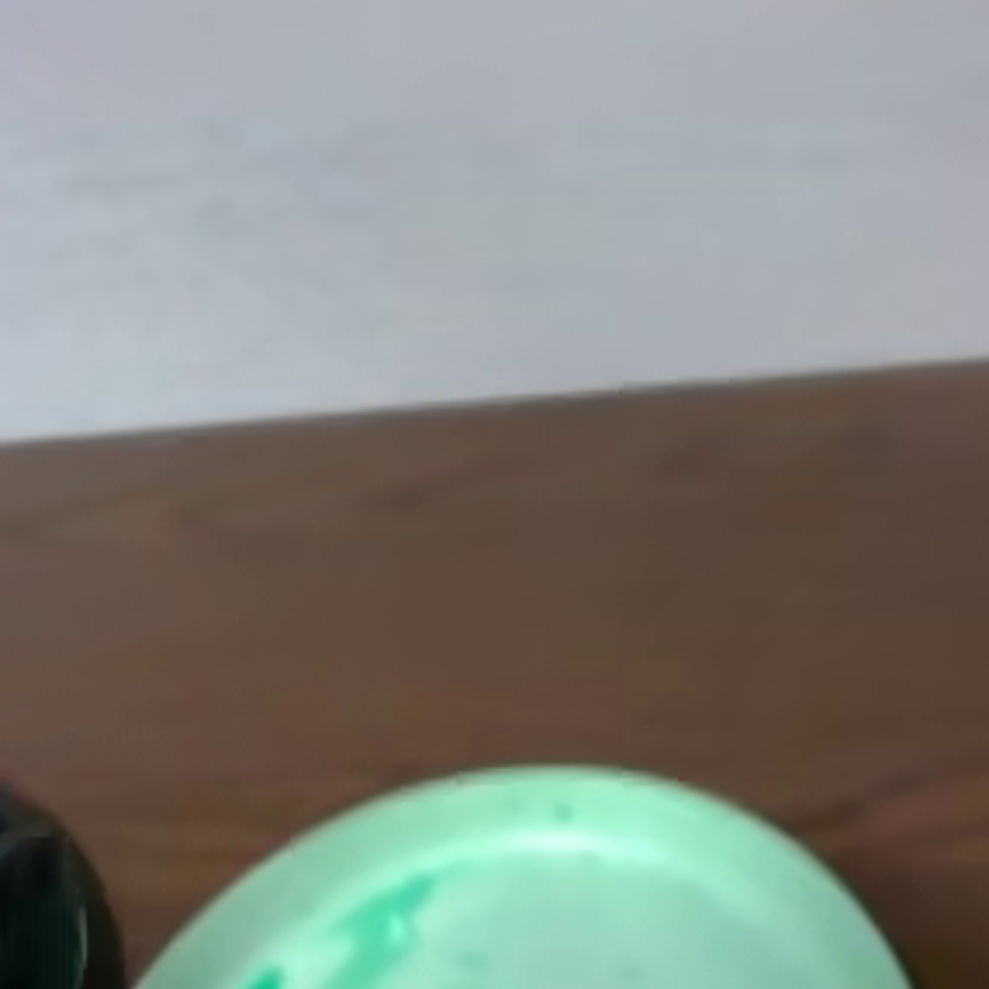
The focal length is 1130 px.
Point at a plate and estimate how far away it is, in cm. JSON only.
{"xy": [541, 956], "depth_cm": 29.4}
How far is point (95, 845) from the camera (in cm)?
36.0
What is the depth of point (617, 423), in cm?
59.7
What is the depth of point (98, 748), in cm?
40.3
